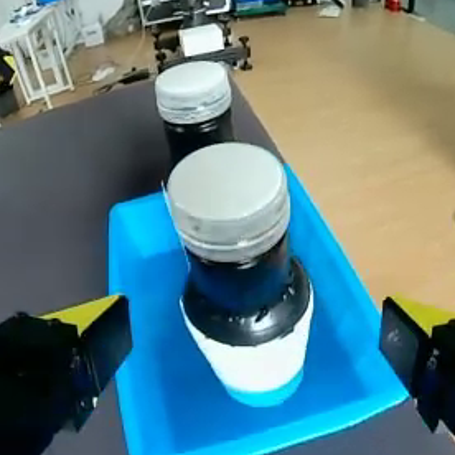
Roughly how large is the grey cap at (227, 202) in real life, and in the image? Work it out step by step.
True size ≈ 3.8 cm
Edges: (171, 214), (287, 191)
Size in the image = sqrt((287 - 171)^2 + (214 - 191)^2) = 118 px
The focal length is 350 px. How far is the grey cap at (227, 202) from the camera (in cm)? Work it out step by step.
Distance from the camera = focal length * true size / size in the image = 350 * 3.8 / 118 = 11.3 cm
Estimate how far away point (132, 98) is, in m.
0.60
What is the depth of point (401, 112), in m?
1.94
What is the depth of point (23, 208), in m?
0.39
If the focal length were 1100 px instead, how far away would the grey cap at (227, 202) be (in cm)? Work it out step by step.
Distance from the camera = focal length * true size / size in the image = 1100 * 3.8 / 118 = 35.4 cm
